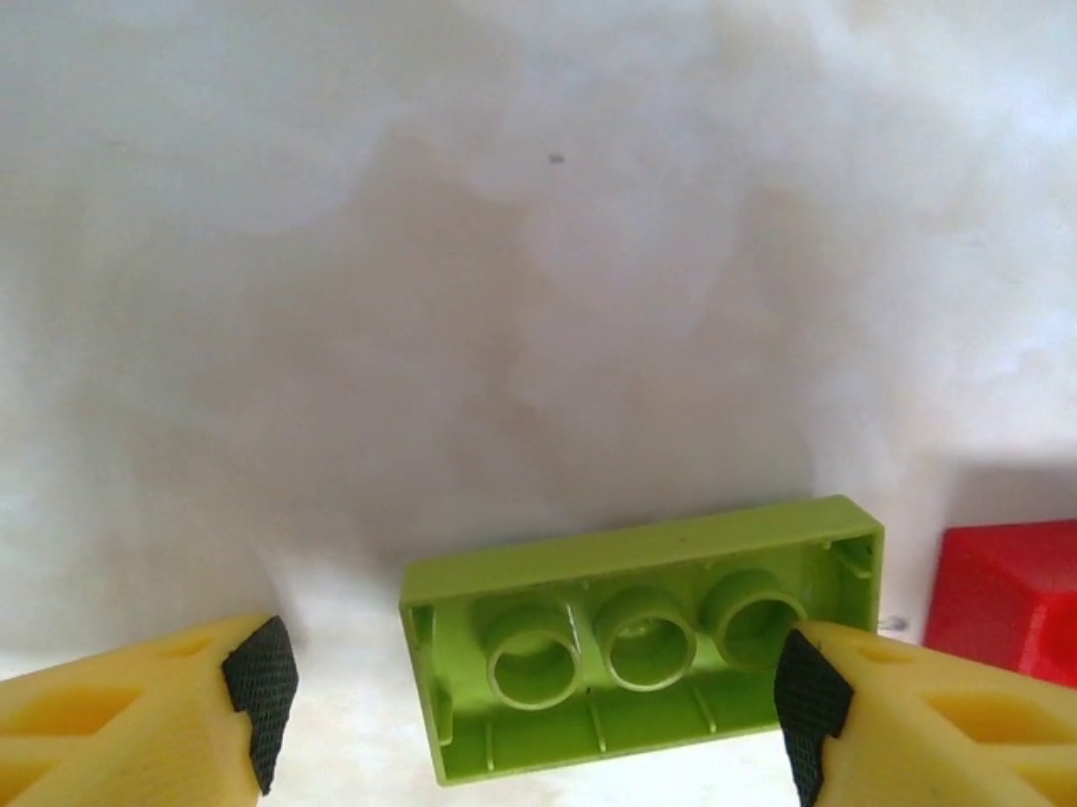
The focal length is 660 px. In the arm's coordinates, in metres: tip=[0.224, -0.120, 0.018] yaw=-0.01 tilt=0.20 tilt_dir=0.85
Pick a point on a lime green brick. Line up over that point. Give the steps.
Lime green brick: at (562, 651)
Spot straight below the gripper: (533, 650)
Gap right in the image ≈ 0.004 m
Gap up in the image ≈ 0.000 m
Image right, in the arm's axes = (cos(yaw), sin(yaw)) = (cos(-0.01), sin(-0.01)) = (1.000, -0.010)
Image up, in the arm's axes = (-sin(yaw), cos(yaw)) = (0.010, 1.000)
Move = gap right × image right + gap up × image up = 0.004 × (1.000, -0.010) + 0.000 × (0.010, 1.000) = (0.004, 0.000) m
Goal = tip + move = (0.224, -0.120) + (0.004, 0.000) = (0.228, -0.120) m
Distance to move = √(0.004² + 0.000²) = 0.004 m
Already lined up (within 0.02 m)? 0.004 < 0.02, so yes
